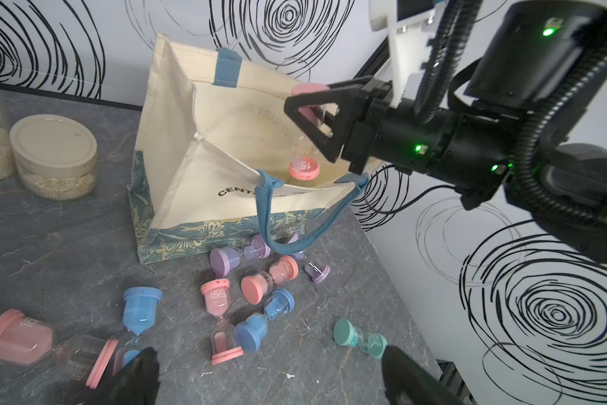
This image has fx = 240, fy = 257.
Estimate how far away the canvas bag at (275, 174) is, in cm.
32.3
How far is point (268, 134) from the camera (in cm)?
41.6
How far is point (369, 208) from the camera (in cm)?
74.2
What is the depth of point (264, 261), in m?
0.457
